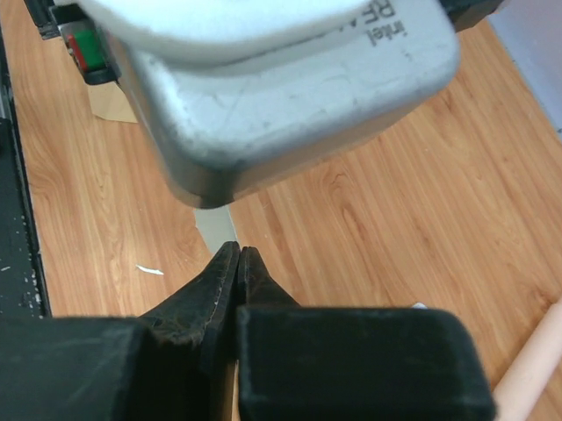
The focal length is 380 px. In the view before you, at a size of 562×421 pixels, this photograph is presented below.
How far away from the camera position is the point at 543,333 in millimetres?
446

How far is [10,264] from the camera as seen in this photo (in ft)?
1.295

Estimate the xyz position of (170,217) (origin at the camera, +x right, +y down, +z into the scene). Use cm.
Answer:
(-13.1, 0.9, 44.0)

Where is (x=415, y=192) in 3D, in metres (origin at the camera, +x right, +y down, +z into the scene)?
(0.174, -0.024, 0.501)

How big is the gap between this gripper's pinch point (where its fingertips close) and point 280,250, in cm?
30.3

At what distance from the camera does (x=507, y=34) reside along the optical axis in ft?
1.991

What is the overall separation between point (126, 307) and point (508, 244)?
0.475 metres

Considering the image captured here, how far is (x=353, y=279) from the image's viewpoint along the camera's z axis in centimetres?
45.3

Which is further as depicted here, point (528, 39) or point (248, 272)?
point (528, 39)

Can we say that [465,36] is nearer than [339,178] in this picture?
No

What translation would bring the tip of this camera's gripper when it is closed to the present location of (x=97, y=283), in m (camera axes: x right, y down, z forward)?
(-0.188, 0.064, 0.256)

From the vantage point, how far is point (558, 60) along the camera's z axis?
0.556 metres

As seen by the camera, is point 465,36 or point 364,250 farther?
point 465,36

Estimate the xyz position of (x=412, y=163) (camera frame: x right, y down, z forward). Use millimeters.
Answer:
(174, -63, 514)

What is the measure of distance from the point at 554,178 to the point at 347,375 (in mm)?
633

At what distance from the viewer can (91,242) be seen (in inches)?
16.40

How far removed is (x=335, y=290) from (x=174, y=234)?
0.199 m

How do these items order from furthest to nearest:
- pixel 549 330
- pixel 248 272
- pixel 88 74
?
pixel 549 330 > pixel 248 272 > pixel 88 74

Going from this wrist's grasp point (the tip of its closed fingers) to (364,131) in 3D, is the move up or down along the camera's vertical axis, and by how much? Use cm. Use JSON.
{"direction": "up", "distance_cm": 2.9}

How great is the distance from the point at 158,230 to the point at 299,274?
17.3cm

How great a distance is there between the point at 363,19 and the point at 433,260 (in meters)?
0.471

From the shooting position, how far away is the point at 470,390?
0.102 ft

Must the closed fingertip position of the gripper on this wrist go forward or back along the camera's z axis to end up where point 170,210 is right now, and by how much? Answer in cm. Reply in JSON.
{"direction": "forward", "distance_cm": 29.4}

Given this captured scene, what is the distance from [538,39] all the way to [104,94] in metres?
0.624

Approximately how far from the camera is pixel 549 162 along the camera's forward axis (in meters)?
0.548

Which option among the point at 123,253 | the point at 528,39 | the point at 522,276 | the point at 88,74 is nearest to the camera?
the point at 88,74

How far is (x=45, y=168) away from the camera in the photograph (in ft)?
1.421
